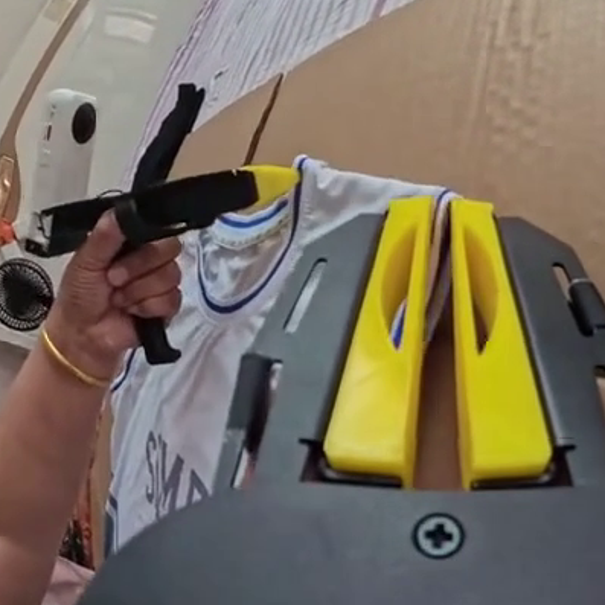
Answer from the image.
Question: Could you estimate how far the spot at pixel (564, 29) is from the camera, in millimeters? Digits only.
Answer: 172

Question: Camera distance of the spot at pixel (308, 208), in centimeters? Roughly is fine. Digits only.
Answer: 34

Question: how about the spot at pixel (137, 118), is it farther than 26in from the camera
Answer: yes

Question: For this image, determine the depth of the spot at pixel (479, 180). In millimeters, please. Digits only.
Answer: 208

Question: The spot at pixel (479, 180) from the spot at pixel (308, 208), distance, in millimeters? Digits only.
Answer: 157

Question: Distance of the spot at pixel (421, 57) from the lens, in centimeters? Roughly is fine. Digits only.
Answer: 27

